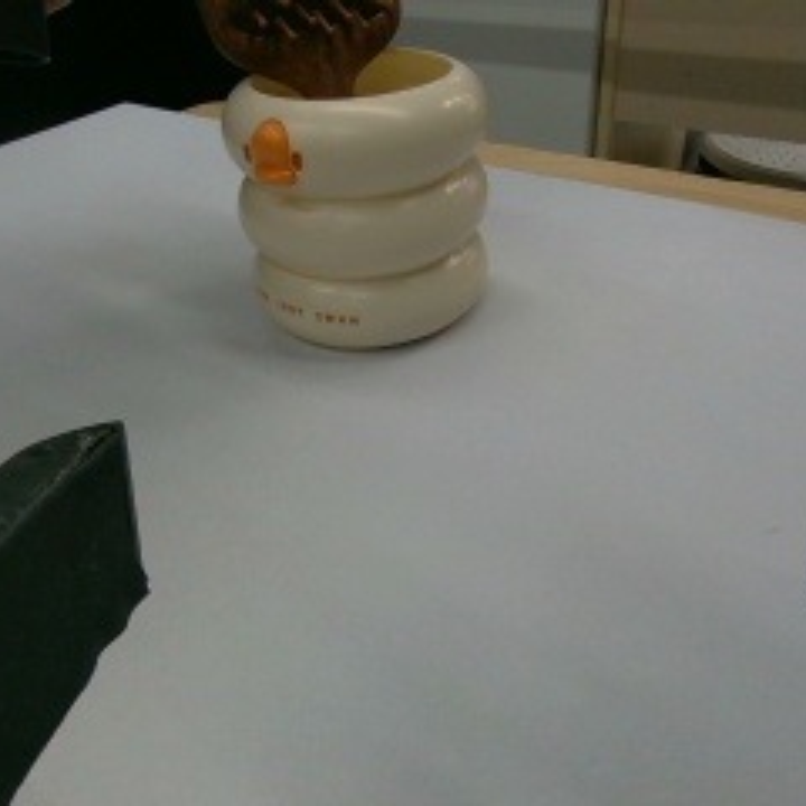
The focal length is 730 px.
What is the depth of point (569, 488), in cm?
23.5
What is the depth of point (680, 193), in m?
0.45
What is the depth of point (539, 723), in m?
0.17
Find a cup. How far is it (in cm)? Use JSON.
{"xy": [367, 203], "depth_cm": 26.5}
